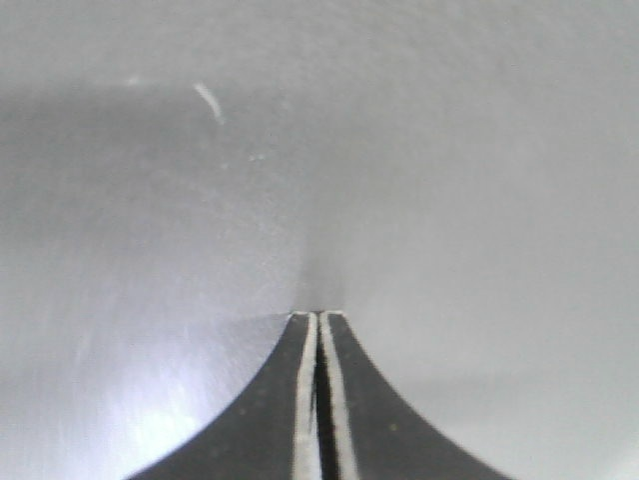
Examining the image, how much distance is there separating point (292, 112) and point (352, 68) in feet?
0.046

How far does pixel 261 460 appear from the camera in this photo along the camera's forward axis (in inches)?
2.44

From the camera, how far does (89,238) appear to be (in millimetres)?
99

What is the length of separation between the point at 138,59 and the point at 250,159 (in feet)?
0.090

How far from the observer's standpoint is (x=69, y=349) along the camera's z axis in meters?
0.111

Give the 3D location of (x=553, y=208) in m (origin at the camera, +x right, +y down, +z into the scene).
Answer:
(0.053, -0.004, 0.115)

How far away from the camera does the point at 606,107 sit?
10.4 cm

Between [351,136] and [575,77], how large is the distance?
4.6 cm

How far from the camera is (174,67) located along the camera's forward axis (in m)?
0.086

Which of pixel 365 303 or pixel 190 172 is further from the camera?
pixel 365 303

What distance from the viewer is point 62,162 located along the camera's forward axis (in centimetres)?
9.1

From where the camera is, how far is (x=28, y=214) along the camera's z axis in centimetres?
9.4

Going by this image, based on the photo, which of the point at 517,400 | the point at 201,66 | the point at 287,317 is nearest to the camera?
the point at 201,66

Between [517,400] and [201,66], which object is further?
[517,400]

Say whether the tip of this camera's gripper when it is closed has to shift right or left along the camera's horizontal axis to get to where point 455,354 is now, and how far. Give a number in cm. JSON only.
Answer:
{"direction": "right", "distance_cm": 3.6}

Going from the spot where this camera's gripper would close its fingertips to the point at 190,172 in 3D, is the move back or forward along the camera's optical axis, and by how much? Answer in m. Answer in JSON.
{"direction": "back", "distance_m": 0.023}

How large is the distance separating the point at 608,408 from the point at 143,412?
0.139 metres

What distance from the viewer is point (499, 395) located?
0.148 meters

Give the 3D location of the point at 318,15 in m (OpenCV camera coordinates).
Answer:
(-0.001, -0.036, 0.086)

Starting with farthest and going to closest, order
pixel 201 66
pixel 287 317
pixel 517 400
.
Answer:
pixel 517 400 > pixel 287 317 > pixel 201 66

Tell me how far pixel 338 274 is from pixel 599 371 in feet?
0.301

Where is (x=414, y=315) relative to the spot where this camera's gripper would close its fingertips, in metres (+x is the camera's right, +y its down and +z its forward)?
(0.023, -0.007, 0.005)

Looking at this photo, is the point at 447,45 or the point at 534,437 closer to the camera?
the point at 447,45

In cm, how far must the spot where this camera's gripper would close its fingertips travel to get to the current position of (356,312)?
1.2

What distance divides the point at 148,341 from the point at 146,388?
0.65 inches

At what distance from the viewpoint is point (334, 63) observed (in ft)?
0.297

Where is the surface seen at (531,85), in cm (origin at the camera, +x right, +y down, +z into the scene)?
(4.1, -2.8, 9.9)
